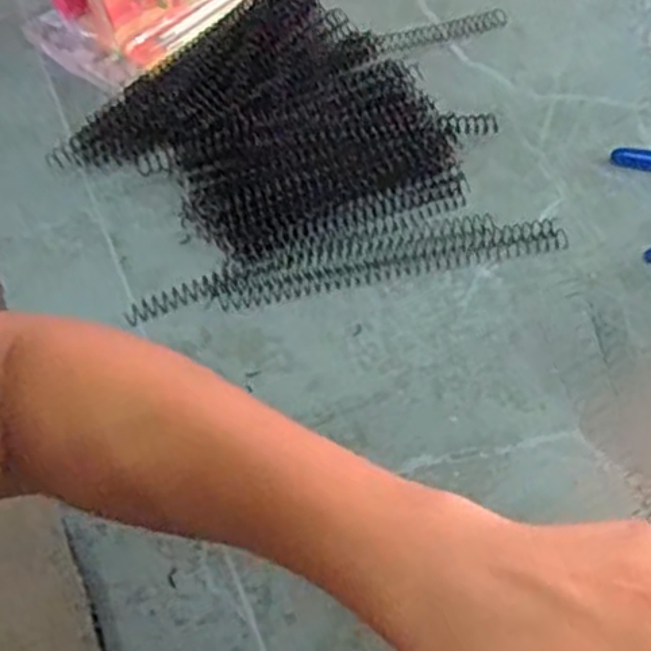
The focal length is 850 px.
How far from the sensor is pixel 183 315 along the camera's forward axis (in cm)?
51.0

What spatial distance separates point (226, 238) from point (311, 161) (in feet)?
0.236

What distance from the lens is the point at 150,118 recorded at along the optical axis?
577 mm

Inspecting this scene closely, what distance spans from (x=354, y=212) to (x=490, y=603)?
13.11 inches

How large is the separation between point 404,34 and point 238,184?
0.568 ft

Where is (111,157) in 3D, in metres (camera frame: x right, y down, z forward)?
(-0.140, -0.113, 0.579)

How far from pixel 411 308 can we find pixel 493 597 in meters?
0.281

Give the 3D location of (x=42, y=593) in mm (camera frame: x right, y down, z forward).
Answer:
(-423, 404, 1389)

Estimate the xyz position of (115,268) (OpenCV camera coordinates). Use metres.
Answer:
(-0.130, -0.037, 0.553)

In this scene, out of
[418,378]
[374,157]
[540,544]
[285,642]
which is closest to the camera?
[540,544]

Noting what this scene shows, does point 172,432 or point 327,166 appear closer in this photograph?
point 172,432

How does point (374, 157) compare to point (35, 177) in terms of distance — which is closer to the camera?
point (374, 157)

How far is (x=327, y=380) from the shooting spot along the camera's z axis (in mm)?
473

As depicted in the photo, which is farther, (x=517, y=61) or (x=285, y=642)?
(x=517, y=61)

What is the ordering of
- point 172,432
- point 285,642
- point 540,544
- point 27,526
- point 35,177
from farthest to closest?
point 27,526 > point 35,177 > point 285,642 > point 172,432 > point 540,544

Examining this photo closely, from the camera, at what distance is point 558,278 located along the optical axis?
0.485 m

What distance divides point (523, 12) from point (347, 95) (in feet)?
0.611

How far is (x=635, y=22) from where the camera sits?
615 millimetres

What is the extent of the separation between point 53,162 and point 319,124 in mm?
184

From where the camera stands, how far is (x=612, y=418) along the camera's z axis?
43.2 cm

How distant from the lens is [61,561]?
1408mm

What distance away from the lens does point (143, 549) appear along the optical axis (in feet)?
1.432

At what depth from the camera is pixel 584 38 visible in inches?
24.02
